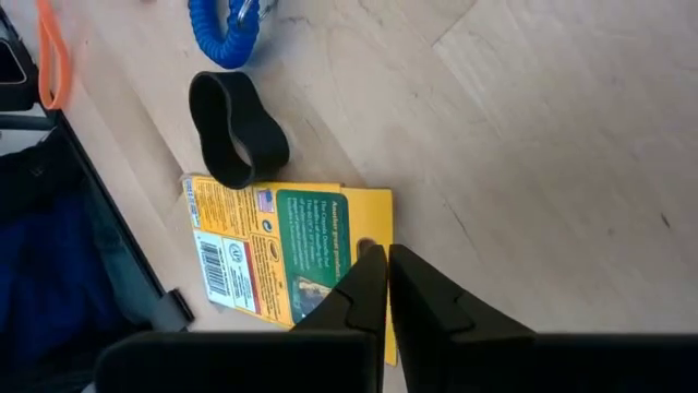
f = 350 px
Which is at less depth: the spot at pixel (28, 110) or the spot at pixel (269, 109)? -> The spot at pixel (269, 109)
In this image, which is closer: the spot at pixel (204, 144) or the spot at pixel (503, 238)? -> The spot at pixel (503, 238)
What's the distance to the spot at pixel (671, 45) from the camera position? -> Approx. 7.6 centimetres
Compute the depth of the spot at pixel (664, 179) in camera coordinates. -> Approx. 8.3 centimetres
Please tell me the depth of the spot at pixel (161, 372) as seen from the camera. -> Approx. 3.5 centimetres
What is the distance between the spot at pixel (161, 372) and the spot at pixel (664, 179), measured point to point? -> Approx. 10.7 centimetres
